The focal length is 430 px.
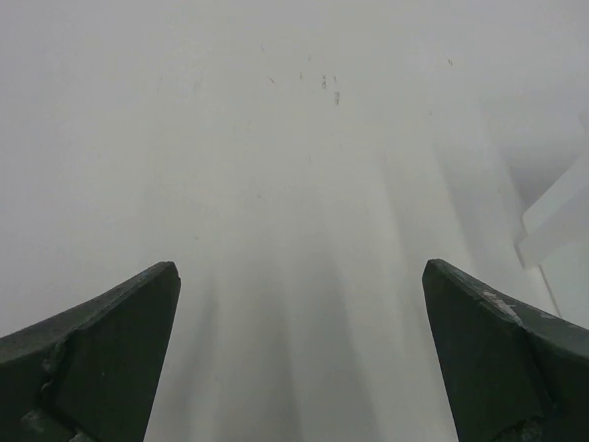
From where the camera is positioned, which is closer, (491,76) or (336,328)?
(336,328)

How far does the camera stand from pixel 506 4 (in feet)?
1.100

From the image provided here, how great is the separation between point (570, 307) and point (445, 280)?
12.2cm

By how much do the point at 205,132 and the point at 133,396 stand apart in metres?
0.176

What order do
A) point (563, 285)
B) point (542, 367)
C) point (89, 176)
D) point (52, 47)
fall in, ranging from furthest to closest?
point (52, 47), point (89, 176), point (563, 285), point (542, 367)

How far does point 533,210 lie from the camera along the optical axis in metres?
0.216

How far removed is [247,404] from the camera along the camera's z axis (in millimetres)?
184

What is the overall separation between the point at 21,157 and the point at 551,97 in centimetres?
33.3

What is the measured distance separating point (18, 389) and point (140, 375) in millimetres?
50

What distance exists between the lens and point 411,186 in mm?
243

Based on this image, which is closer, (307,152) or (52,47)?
(307,152)

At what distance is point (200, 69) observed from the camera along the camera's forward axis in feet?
0.929

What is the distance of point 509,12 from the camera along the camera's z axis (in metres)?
0.330

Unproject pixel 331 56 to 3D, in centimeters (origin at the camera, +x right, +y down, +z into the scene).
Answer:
(2.5, -11.4, 29.5)

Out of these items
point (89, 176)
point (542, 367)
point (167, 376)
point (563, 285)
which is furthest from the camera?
point (89, 176)

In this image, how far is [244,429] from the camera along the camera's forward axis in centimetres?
17.9

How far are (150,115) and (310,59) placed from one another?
0.113 m

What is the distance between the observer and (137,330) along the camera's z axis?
113mm

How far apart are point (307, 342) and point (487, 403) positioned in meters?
0.107

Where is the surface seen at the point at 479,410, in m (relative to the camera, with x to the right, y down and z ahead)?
(0.045, 0.046, 0.103)

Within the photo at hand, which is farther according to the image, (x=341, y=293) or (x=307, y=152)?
(x=307, y=152)

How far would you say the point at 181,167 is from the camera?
0.798 feet

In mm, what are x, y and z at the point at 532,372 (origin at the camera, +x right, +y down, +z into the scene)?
(44, 28, 78)
